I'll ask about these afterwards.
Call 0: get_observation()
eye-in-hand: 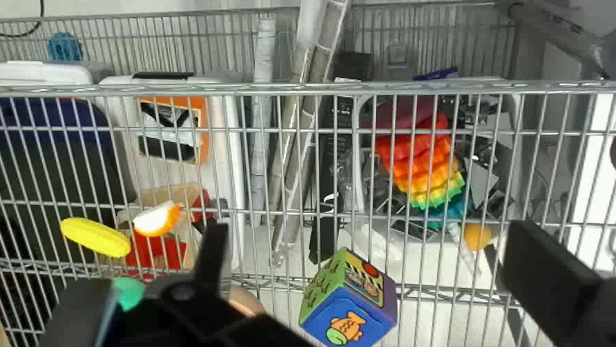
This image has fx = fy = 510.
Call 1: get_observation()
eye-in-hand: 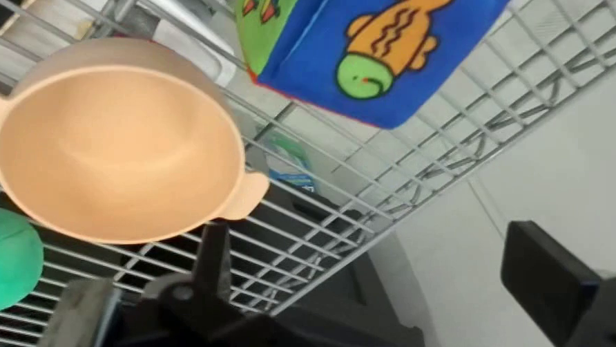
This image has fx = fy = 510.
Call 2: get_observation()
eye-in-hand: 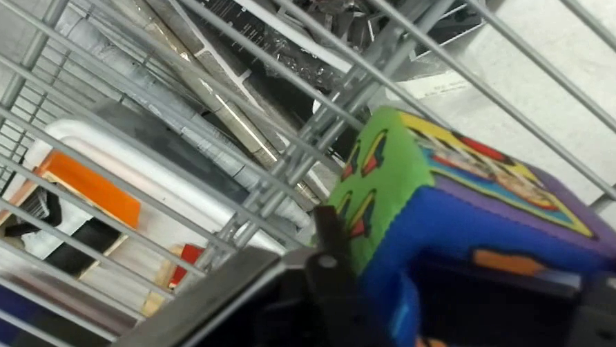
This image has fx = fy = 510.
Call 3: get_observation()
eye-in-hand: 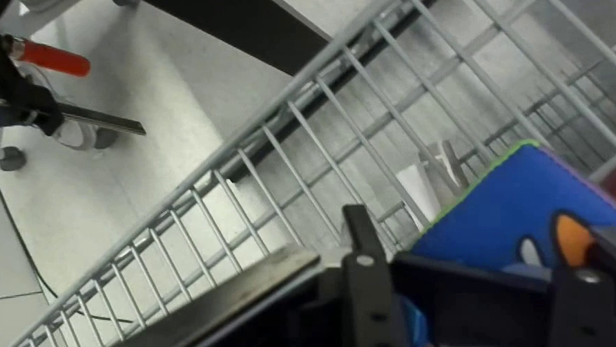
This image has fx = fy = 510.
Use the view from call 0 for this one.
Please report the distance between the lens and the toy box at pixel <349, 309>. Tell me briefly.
The camera is 0.510 meters from the toy box at pixel <349, 309>.

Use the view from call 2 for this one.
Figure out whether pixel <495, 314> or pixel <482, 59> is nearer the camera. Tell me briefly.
Pixel <495, 314>, I think.

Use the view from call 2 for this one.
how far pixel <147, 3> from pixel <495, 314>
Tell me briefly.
They're about 0.724 meters apart.

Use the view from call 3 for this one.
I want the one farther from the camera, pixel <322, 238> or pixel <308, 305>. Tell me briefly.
Pixel <322, 238> is more distant.

